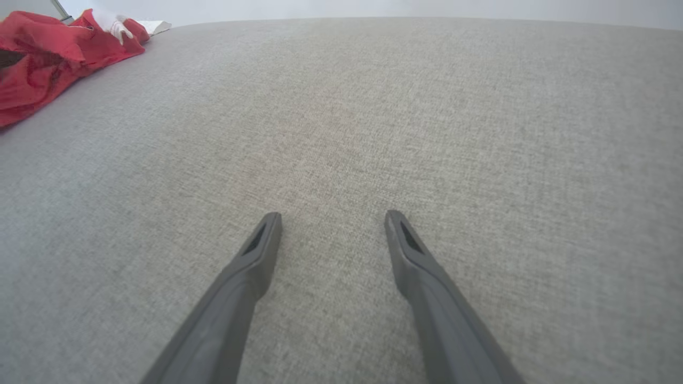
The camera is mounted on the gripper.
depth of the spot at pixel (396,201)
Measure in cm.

The camera is 10.5 cm from the spot at pixel (396,201).

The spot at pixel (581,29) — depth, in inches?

Somewhere near 6.9 in.

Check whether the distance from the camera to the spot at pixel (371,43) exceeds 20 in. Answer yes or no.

No

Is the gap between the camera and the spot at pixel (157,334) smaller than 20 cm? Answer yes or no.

Yes

